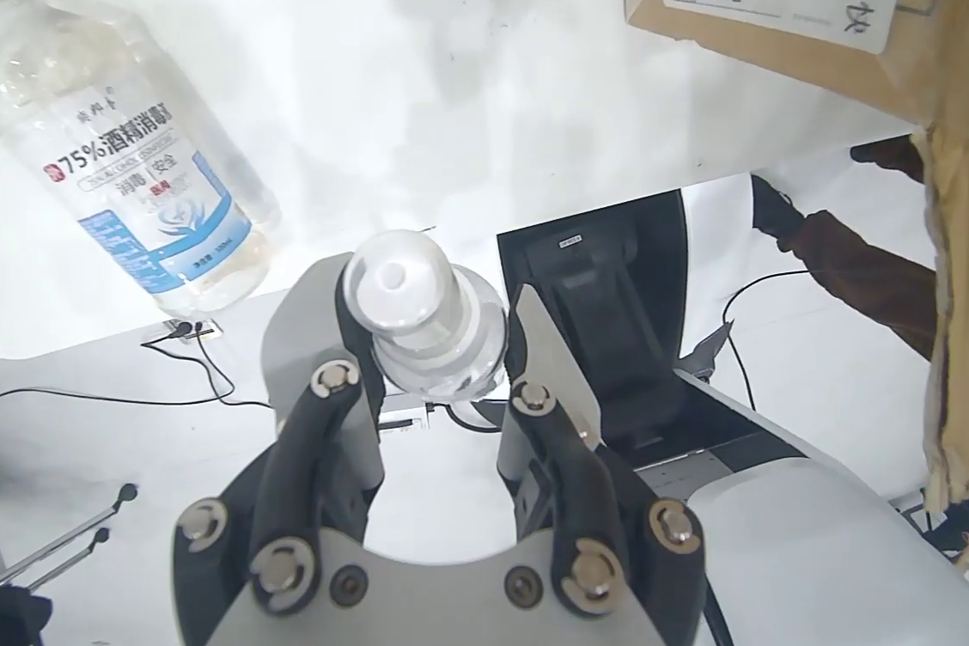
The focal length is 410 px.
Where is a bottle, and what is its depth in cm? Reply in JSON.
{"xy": [56, 83], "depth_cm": 15.0}
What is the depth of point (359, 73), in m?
0.210
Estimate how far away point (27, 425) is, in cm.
121.7
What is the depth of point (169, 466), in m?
1.412
